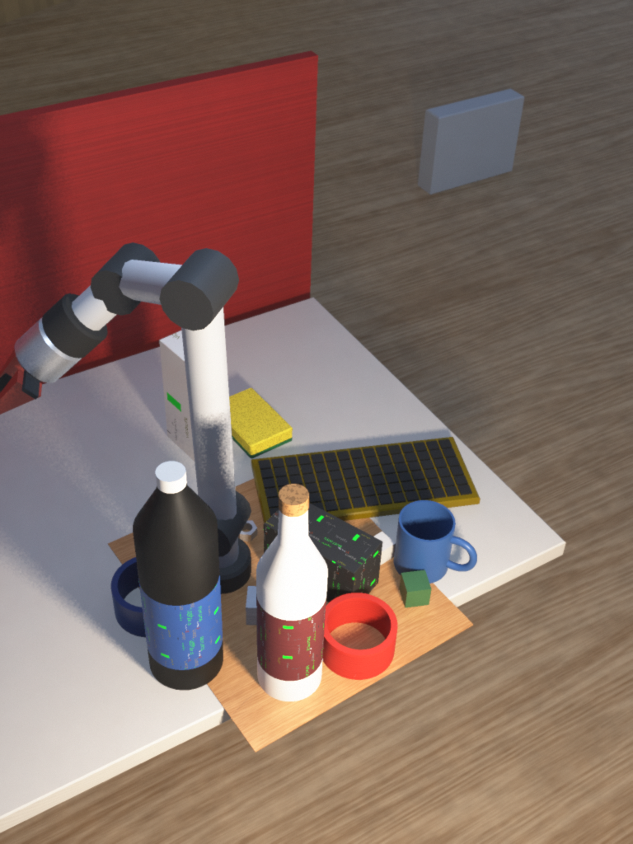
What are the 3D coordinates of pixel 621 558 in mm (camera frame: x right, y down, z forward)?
(656, 294, 2249)

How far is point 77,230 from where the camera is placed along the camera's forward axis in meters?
1.526

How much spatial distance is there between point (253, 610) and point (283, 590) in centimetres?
19.8

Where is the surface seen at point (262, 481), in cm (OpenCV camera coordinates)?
(-7.5, 8.3, 145.3)

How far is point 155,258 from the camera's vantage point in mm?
1205

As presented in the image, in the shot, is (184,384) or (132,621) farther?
(184,384)

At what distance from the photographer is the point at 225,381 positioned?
112.8 centimetres

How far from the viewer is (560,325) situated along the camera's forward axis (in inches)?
113.65

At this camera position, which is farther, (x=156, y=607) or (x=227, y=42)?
(x=227, y=42)

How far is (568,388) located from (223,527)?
1.635m

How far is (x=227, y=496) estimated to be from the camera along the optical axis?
1230 mm

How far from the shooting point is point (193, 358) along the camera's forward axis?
1.093 metres

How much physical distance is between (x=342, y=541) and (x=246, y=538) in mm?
159

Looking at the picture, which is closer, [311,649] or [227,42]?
[311,649]

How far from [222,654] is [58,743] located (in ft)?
0.682

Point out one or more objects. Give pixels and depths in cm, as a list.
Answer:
- cube (414,588): 129.6 cm
- nut (248,534): 137.9 cm

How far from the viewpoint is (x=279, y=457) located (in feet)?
4.891

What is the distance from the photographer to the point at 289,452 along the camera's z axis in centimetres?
152.3
